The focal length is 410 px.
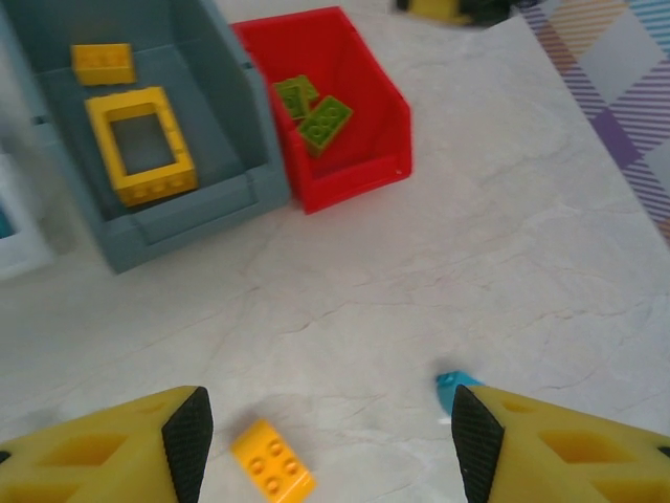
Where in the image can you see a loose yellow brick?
(273, 473)

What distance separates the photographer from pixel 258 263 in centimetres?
36.9

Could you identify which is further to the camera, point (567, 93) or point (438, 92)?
point (567, 93)

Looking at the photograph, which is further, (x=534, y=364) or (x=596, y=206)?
(x=596, y=206)

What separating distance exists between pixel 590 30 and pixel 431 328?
20.40 inches

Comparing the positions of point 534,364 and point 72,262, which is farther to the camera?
point 534,364

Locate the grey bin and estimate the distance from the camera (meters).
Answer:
(190, 224), 0.319 meters

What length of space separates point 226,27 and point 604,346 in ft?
1.499

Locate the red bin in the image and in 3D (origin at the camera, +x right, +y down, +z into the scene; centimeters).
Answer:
[351, 183], at (2.0, -6.3, 37.7)

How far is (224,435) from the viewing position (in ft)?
1.019

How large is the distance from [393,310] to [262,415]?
14.6 cm

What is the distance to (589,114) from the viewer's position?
0.609 metres

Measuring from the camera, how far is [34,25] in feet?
1.159

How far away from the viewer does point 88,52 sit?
1.272 feet

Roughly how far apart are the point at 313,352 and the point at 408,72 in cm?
36.0

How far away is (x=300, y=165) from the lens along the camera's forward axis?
341 mm

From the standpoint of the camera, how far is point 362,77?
0.405m

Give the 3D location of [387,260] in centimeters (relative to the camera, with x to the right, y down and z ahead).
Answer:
(5.7, 0.7, 39.7)

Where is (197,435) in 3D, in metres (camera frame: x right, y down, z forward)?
(-0.027, 0.038, 0.084)

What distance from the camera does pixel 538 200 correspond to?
1.532ft
